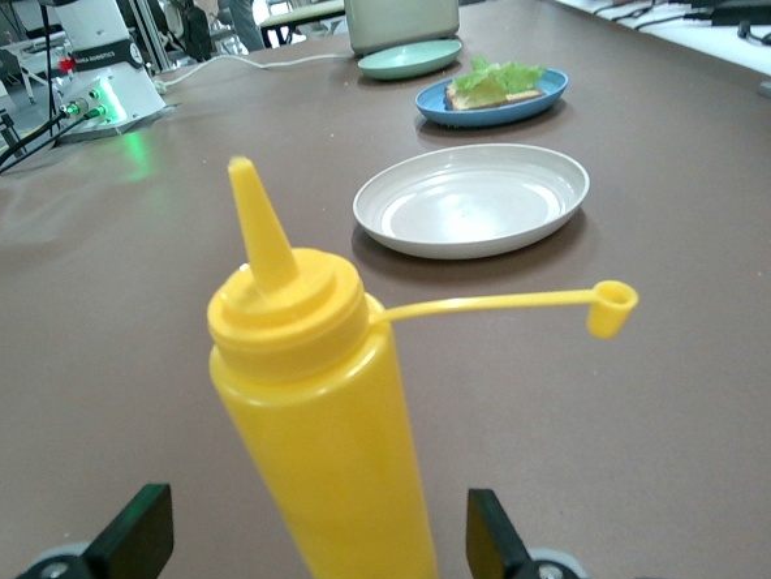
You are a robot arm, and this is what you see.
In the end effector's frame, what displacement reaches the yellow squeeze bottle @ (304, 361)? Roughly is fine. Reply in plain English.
Along the gripper's own axes, the yellow squeeze bottle @ (304, 361) is offset from the fingertips by 1 millimetre left, 56 millimetres up and 48 millimetres back.
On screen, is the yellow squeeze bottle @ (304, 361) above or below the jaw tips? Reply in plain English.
In the photo, the yellow squeeze bottle @ (304, 361) is above the jaw tips.
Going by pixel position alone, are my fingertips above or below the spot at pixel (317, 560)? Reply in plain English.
The fingertips appear above the spot at pixel (317, 560) in the picture.
